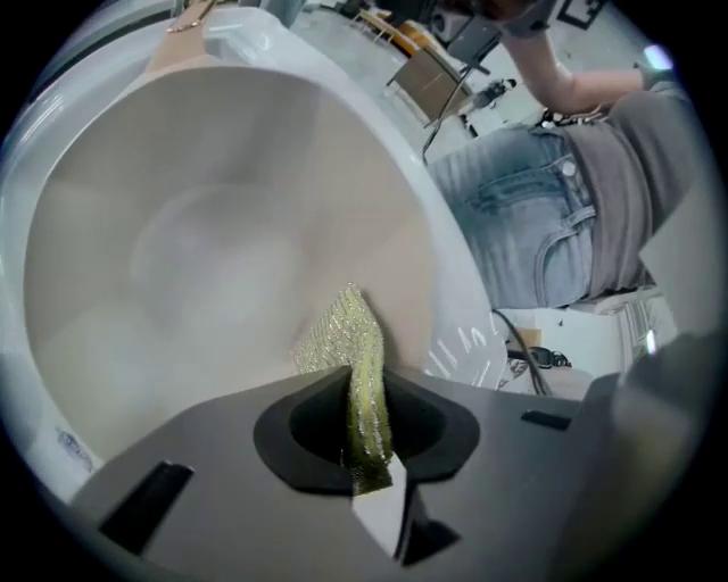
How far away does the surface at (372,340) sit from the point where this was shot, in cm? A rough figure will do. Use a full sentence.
The surface at (372,340) is at a depth of 11 cm.
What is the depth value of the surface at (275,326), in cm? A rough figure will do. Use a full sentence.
The camera is separated from the surface at (275,326) by 17 cm.
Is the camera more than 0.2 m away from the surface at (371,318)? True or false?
false
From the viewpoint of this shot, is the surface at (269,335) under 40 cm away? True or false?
true
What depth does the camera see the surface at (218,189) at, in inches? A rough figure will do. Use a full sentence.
The distance between the lens and the surface at (218,189) is 5 in.
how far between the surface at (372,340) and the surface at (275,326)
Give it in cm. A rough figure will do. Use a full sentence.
Between the surface at (372,340) and the surface at (275,326), the distance is 12 cm.
